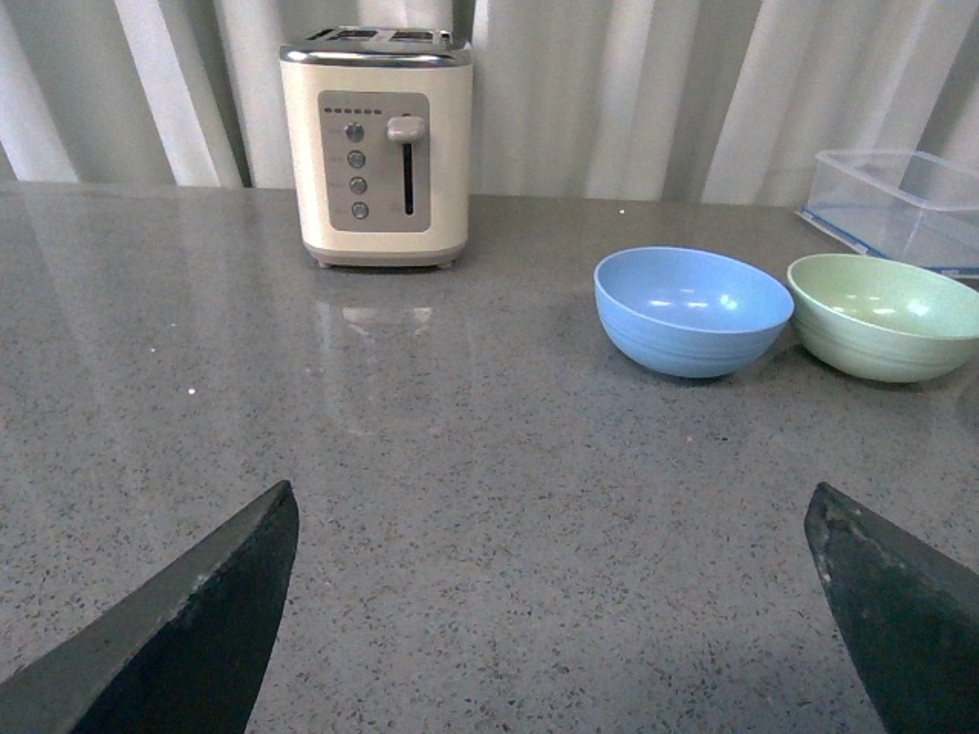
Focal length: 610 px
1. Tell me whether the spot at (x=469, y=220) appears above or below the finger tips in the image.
above
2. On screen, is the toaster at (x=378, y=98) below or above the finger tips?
above
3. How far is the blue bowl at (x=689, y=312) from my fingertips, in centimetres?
about 40.7 centimeters
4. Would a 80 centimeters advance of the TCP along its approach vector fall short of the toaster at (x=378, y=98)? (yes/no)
no
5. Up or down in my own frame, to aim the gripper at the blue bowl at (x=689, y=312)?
down
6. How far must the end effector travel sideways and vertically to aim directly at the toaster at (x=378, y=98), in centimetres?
9.2 centimeters left, then 2.1 centimeters up
